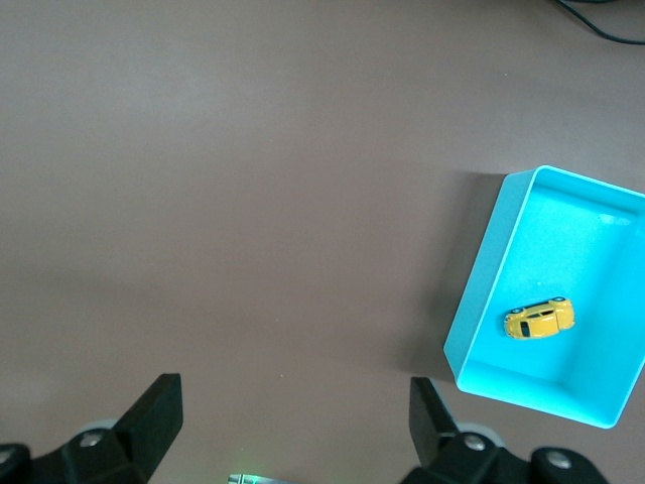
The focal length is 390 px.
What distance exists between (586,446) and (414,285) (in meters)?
0.418

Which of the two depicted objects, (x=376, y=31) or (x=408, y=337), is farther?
(x=408, y=337)

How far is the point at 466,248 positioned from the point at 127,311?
1.794 ft

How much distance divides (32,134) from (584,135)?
2.702 feet

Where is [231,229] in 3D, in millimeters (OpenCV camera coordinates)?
(-144, -22, 601)

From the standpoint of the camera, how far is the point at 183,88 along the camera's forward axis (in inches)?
22.27

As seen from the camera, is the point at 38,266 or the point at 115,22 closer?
the point at 115,22

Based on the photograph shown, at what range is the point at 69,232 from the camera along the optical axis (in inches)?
23.68

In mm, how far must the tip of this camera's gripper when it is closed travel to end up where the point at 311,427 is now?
555

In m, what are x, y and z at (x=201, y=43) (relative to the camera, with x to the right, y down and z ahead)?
(-0.178, -0.287, 0.555)

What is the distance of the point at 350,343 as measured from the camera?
633 millimetres

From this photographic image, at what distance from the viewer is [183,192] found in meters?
0.591

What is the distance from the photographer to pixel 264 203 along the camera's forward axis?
23.38 inches

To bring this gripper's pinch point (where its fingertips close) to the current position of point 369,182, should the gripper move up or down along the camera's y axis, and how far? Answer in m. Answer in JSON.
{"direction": "up", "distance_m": 0.153}

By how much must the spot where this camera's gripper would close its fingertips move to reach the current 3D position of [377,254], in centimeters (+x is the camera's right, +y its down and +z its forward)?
(9.2, -4.3, 44.4)

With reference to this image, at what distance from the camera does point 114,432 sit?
0.113 meters

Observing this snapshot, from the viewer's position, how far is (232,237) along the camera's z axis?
0.603 meters

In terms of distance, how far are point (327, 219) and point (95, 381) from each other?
472 mm

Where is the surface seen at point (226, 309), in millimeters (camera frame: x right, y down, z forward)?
(-157, 104, 623)

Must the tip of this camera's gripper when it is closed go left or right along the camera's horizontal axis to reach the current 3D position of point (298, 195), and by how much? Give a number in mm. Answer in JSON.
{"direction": "left", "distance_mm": 29}

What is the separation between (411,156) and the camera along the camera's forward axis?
583mm

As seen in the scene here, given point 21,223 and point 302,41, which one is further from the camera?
point 21,223

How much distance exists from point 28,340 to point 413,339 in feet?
2.062

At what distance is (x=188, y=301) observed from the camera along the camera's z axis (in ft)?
2.036

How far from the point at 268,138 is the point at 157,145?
16.6 cm
